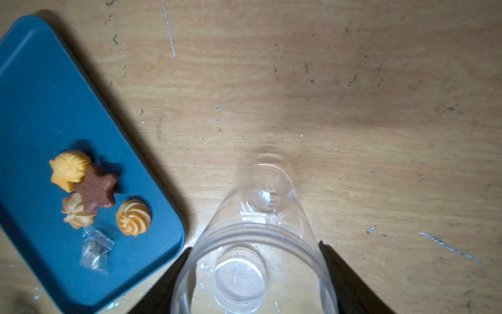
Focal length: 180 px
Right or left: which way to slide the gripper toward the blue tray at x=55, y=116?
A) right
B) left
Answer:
B
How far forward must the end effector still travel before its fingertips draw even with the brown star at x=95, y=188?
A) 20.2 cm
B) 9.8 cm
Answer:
B
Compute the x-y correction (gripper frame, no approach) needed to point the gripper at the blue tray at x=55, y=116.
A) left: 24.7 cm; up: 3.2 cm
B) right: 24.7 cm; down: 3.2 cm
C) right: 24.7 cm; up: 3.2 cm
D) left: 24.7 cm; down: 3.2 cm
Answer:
A
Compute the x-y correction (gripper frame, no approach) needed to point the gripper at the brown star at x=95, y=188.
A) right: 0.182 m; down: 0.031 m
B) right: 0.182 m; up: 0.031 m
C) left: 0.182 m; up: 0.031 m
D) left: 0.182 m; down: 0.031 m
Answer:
D
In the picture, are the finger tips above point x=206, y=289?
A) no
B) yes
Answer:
B
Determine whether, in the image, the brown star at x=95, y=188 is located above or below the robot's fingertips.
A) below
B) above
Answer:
B
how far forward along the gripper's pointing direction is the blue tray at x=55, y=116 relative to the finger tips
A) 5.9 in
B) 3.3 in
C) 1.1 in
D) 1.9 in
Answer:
A
